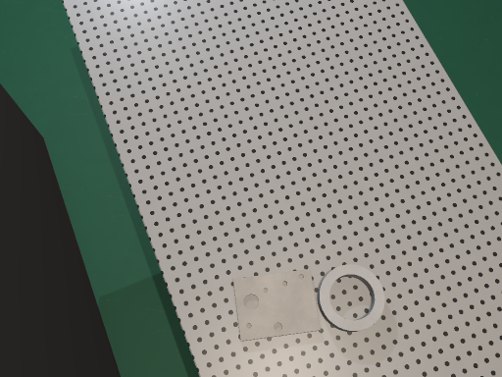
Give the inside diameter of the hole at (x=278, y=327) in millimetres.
14
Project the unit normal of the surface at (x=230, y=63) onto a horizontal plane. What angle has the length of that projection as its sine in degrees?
0
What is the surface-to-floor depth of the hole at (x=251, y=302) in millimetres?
4
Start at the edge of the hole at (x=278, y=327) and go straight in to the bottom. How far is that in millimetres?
4
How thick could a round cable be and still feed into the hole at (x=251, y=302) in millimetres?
26
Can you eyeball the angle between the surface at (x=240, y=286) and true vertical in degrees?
90
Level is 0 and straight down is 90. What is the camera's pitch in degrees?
71
